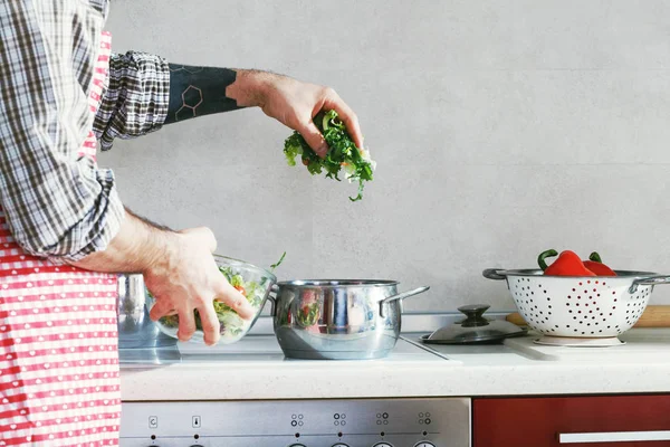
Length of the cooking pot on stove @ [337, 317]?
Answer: 0.8 ft.
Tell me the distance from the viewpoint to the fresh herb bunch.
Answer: 6.8 ft.
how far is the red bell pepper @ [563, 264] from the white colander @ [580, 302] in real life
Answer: 0.3 ft.
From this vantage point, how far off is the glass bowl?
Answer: 6.4 ft.
